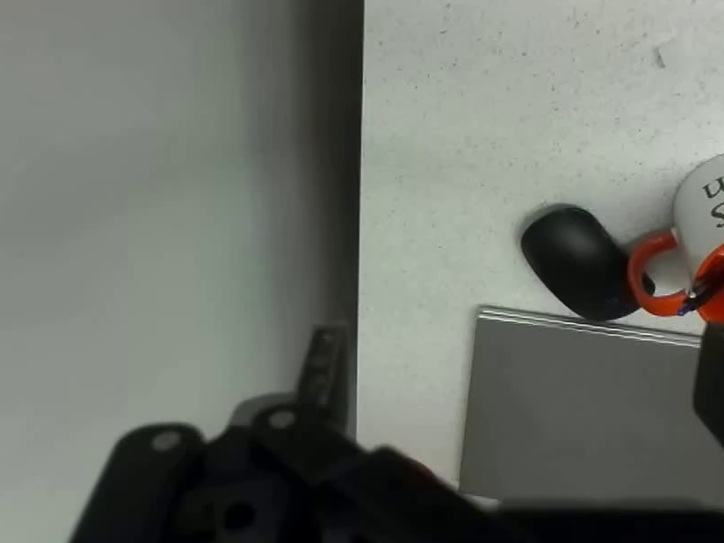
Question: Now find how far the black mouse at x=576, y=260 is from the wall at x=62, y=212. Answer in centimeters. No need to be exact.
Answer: Approximately 34 cm.

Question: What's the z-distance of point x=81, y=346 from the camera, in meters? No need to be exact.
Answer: Approximately 0.42 m.

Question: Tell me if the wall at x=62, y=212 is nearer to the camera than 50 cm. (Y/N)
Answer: Y.

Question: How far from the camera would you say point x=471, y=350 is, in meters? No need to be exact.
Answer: Approximately 0.58 m.

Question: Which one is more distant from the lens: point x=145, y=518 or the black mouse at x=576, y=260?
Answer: The black mouse at x=576, y=260.

